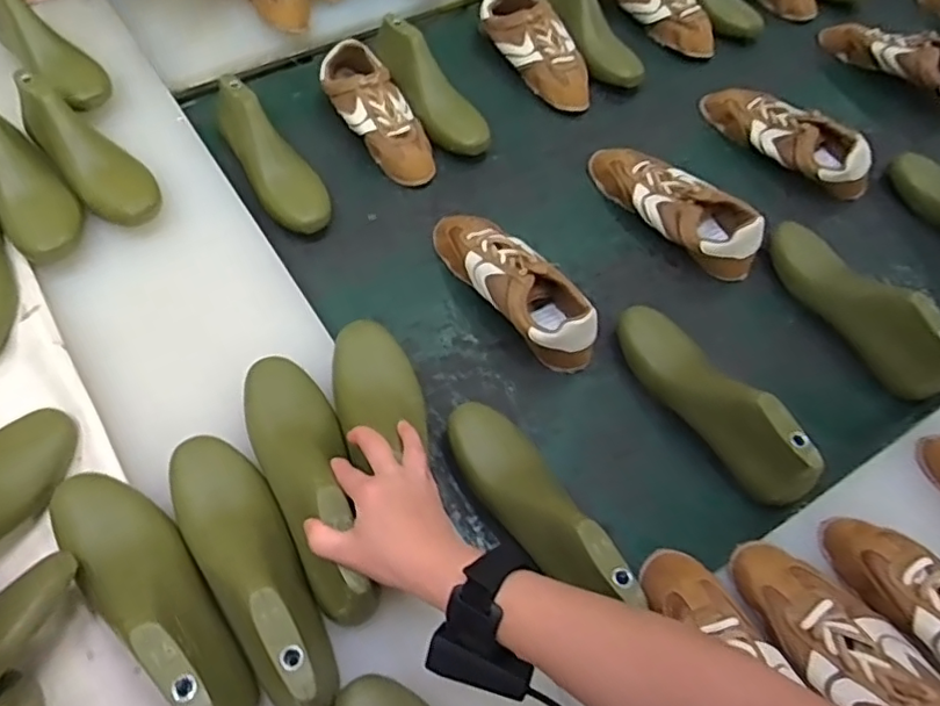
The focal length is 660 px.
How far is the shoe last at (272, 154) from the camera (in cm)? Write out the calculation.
Opposite edges: (218, 82), (329, 224)
Real span ~ 22.2 cm
Apparent span = sqrt((329 - 218)**2 + (224 - 82)**2) = 180 px
Distance = focal length * real span / apparent span = 660 * 22.2 / 180 = 81.4 cm
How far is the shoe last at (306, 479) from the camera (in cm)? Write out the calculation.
Opposite edges: (267, 357), (362, 622)
Real span ~ 23.7 cm
Apparent span = sqrt((362 - 267)**2 + (622 - 357)**2) = 282 px
Distance = focal length * real span / apparent span = 660 * 23.7 / 282 = 55.5 cm
